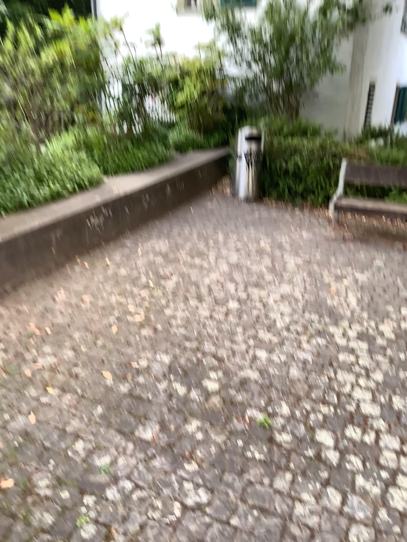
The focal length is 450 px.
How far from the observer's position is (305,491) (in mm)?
1712

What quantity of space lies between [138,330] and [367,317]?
154cm

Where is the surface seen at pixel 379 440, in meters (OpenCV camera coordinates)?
(0.77, 0.75, 1.99)

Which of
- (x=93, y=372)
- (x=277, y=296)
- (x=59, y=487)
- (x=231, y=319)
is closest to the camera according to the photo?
(x=59, y=487)

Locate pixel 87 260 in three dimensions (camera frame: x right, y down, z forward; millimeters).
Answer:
(-971, -74, 3730)

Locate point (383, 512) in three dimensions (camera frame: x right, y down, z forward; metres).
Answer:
(0.65, 0.89, 1.65)

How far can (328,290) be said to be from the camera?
343 centimetres

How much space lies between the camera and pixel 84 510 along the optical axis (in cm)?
159

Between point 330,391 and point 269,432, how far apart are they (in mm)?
466

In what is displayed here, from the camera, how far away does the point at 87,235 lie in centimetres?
400

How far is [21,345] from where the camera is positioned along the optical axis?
8.34 feet

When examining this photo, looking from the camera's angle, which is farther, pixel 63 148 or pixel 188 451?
pixel 63 148

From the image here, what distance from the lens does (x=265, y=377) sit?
7.79 feet

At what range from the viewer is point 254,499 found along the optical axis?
1667mm

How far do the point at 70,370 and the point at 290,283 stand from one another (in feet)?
6.02

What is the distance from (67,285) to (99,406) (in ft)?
4.53

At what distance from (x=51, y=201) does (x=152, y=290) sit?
137cm

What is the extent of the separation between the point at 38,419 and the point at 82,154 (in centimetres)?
318

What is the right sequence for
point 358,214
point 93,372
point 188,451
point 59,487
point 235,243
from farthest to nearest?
point 358,214, point 235,243, point 93,372, point 188,451, point 59,487

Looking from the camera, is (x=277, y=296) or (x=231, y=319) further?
(x=277, y=296)

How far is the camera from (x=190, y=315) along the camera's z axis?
2.96 meters

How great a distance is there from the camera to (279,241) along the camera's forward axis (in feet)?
14.4

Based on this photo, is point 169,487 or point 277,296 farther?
point 277,296
